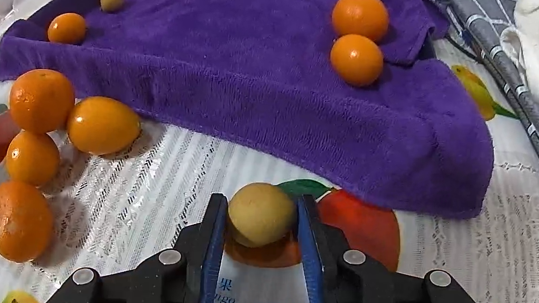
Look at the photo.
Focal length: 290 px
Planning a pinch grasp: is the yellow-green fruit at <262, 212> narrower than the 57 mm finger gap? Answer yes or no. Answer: yes
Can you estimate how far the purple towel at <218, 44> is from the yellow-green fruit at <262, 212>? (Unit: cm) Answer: Measured point to point, the yellow-green fruit at <262, 212> and the purple towel at <218, 44> are 13.8 cm apart.
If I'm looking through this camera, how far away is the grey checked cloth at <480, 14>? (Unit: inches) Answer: The grey checked cloth at <480, 14> is at a depth of 7.9 in.
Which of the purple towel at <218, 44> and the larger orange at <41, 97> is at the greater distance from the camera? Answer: Of the purple towel at <218, 44> and the larger orange at <41, 97>, the camera is farther from the purple towel.
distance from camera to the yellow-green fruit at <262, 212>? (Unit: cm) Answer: In camera coordinates, the yellow-green fruit at <262, 212> has a depth of 10.3 cm.
